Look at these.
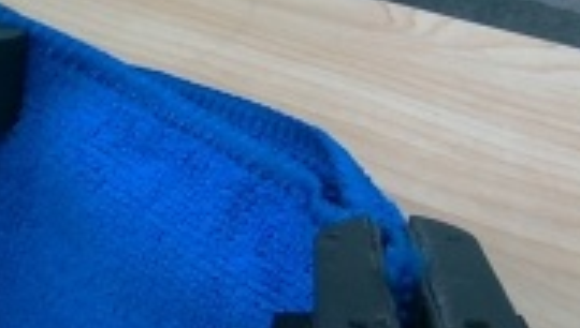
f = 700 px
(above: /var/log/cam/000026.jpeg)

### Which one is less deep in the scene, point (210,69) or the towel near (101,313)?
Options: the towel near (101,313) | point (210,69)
the towel near (101,313)

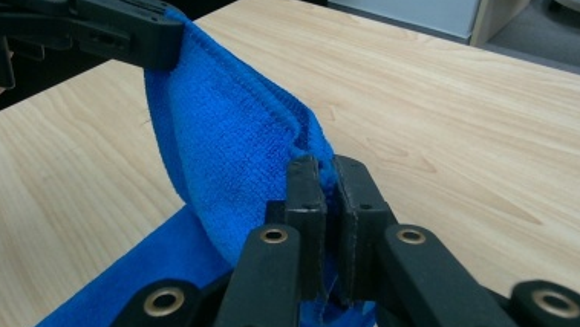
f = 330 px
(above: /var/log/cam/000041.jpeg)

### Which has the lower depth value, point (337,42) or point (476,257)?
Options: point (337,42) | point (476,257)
point (476,257)

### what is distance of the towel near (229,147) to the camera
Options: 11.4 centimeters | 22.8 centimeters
11.4 centimeters

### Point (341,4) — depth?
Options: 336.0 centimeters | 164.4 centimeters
164.4 centimeters

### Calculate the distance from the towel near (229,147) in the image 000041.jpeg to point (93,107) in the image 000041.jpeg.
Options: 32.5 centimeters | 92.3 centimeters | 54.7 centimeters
32.5 centimeters

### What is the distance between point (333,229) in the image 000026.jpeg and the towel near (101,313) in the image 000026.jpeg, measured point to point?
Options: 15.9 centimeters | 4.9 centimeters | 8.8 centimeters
4.9 centimeters

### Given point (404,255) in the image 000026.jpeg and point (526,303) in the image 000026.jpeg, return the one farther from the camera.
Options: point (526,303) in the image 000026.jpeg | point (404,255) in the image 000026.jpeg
point (526,303) in the image 000026.jpeg

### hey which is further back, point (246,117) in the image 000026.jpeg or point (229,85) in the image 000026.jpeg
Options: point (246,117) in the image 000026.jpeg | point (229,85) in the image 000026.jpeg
point (229,85) in the image 000026.jpeg

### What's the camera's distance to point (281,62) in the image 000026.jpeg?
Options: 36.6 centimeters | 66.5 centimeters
36.6 centimeters

